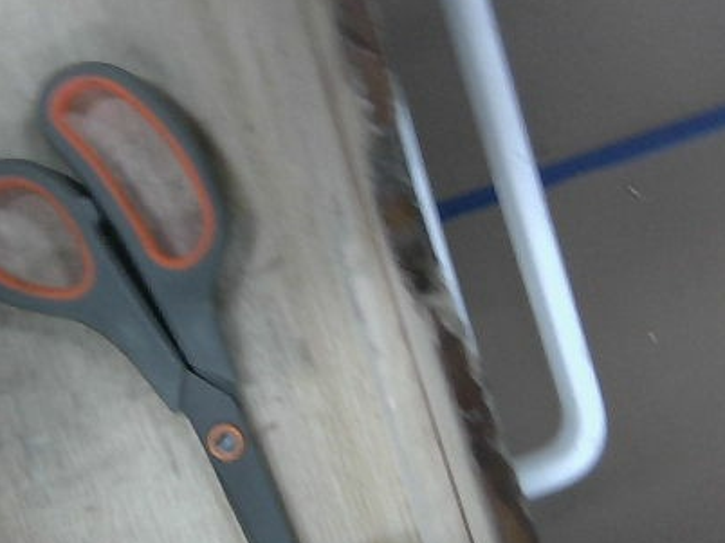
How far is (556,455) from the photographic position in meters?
0.232

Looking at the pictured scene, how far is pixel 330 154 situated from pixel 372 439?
8.9cm

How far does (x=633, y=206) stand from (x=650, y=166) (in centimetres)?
1.8

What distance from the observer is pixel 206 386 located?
24.6cm

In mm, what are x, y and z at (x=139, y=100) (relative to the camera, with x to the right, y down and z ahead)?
(-63, -48, 236)

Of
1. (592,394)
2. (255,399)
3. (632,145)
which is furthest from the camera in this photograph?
(632,145)

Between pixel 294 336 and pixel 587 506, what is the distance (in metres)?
0.196

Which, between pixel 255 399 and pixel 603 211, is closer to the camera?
pixel 255 399

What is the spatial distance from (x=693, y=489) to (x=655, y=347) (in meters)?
0.068

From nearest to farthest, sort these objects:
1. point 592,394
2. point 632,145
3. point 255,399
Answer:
point 592,394, point 255,399, point 632,145

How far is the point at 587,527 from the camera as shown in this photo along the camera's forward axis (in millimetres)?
385

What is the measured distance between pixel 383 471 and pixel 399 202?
0.099 meters

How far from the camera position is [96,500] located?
0.250 metres

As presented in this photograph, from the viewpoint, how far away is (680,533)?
1.269 feet

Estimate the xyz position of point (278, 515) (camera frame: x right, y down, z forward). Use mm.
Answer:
(-26, 75, 252)

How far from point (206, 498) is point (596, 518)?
206 millimetres

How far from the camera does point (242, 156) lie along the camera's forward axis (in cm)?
24.9

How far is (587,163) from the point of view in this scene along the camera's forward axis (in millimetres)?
376

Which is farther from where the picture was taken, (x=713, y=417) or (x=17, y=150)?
(x=713, y=417)

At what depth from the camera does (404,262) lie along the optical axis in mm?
201

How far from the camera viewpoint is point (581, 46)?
370mm

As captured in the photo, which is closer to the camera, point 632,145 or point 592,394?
point 592,394

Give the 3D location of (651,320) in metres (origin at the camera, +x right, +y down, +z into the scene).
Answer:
(0.127, 0.022, 0.381)
